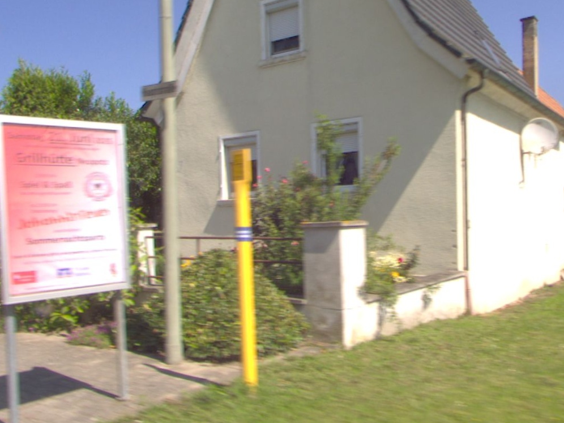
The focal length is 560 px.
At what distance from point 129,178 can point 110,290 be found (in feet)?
2.96

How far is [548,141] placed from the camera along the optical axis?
42.0ft

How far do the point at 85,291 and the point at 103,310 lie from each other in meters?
4.87

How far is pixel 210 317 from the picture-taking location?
230 inches

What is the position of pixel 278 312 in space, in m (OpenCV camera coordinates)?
(-0.03, 1.08, 6.18)

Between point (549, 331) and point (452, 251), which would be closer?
point (549, 331)

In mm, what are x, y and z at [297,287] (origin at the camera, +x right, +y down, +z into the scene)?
(196, 908, 6911)

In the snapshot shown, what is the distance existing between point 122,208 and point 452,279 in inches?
238

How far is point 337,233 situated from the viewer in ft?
21.1

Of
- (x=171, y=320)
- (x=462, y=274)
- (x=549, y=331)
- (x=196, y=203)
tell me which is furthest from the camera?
(x=196, y=203)

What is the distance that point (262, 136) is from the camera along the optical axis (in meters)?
12.3

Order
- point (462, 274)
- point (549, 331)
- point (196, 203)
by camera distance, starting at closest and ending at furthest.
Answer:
point (549, 331) < point (462, 274) < point (196, 203)

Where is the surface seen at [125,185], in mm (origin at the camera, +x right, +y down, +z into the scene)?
(-1240, -199, 4572)

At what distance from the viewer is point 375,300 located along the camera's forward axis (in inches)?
269

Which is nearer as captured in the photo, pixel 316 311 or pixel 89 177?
pixel 89 177

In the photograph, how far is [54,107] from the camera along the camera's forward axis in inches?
683

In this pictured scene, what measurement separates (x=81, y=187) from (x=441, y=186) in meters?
7.01

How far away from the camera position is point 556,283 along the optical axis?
15688mm

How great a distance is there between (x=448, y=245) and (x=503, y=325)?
1.75 m

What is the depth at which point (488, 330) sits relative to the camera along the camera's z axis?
7824mm

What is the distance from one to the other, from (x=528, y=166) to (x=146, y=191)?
1243 centimetres

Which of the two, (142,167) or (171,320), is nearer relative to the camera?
(171,320)

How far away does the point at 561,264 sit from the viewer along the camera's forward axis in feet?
53.6
